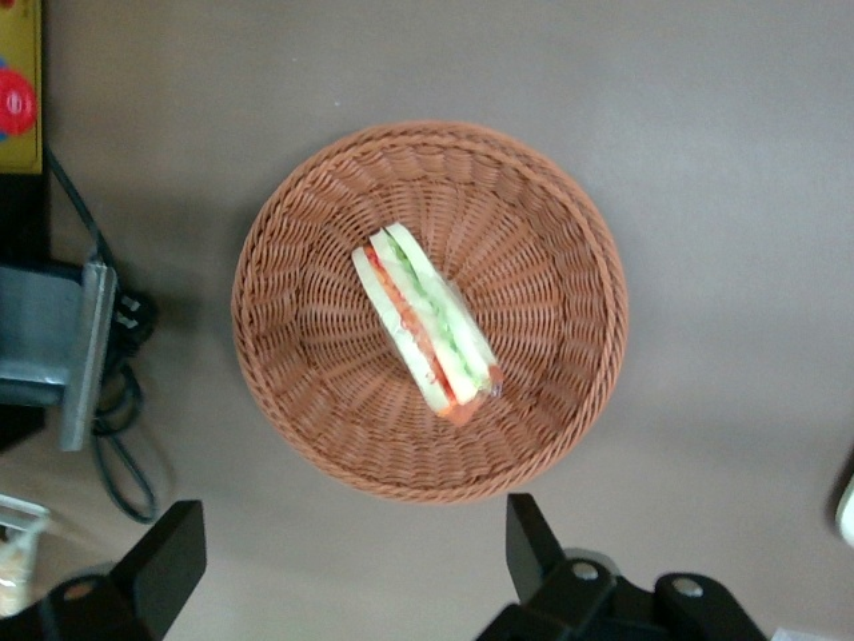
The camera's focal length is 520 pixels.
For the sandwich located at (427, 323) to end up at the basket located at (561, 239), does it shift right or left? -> Right
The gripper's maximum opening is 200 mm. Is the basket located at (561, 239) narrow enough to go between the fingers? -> No
